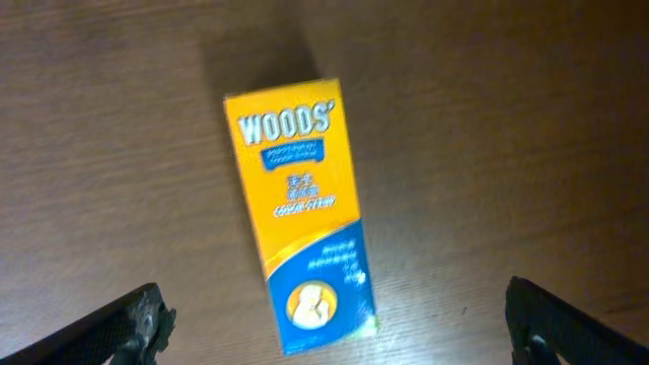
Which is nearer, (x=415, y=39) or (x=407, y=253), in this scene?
(x=415, y=39)

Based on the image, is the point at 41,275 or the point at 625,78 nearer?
the point at 41,275

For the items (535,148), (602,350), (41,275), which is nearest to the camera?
(602,350)

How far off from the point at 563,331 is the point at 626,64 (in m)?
0.250

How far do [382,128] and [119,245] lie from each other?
0.181 metres

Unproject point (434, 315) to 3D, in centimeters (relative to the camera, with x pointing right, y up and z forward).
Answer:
(8.2, -9.8, 23.9)

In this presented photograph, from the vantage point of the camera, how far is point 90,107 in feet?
0.616

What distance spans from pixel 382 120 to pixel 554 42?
128mm

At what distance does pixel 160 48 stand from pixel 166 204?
0.092 meters

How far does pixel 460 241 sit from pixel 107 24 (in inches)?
10.18

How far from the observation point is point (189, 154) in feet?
0.653

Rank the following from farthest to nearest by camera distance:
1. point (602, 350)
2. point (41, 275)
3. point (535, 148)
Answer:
1. point (535, 148)
2. point (41, 275)
3. point (602, 350)

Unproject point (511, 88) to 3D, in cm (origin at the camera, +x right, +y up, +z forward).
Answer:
(12.7, 6.2, 21.8)

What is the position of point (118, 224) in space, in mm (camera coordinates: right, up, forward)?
(-125, -27, 200)

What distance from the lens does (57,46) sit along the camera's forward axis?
0.593ft

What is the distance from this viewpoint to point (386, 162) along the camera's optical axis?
21.5cm

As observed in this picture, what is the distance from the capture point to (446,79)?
0.212 metres

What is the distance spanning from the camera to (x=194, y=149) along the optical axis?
199mm

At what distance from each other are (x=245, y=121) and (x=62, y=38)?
121 mm

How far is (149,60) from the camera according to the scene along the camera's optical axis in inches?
7.39

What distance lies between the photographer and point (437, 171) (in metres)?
0.221

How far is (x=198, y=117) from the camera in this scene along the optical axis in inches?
7.72
